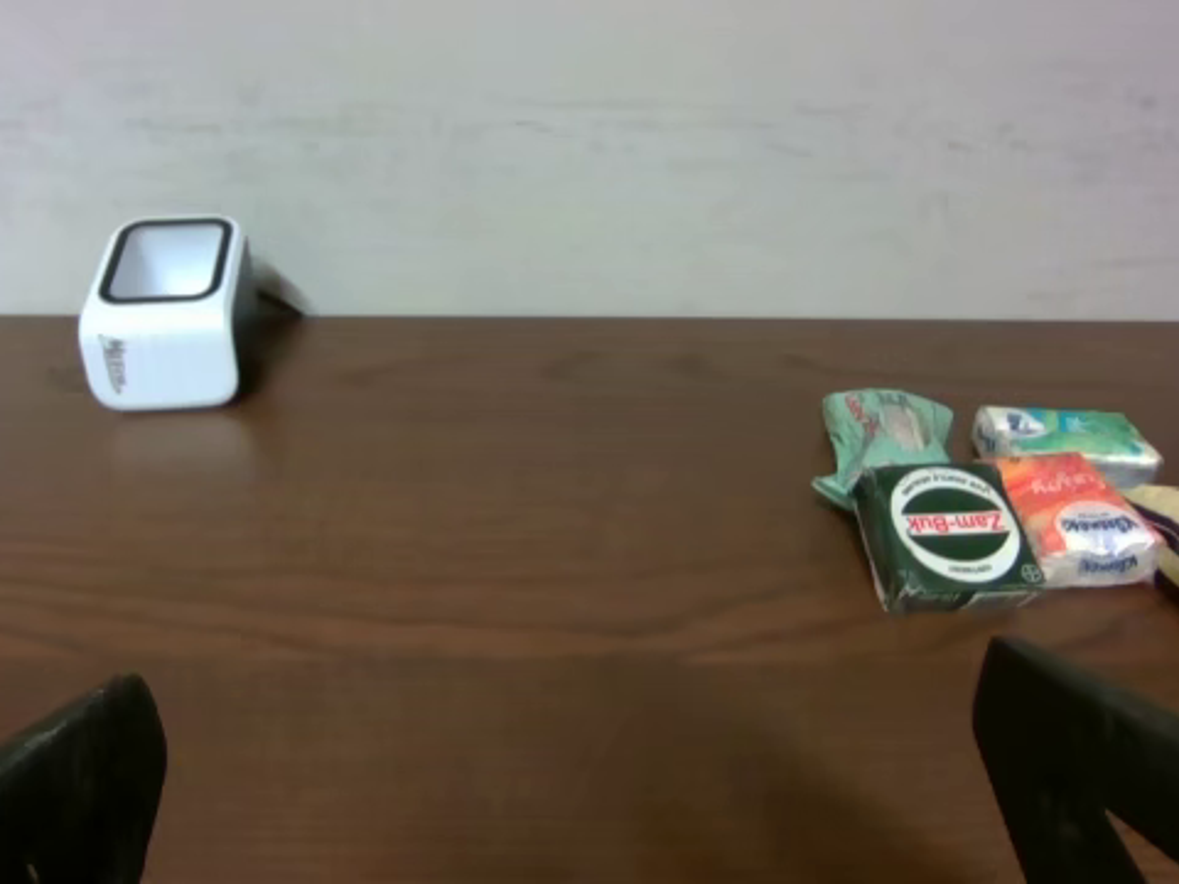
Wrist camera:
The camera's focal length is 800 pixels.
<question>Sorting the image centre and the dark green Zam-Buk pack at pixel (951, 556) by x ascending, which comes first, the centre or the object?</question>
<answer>the centre</answer>
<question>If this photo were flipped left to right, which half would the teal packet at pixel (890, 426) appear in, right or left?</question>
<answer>left</answer>
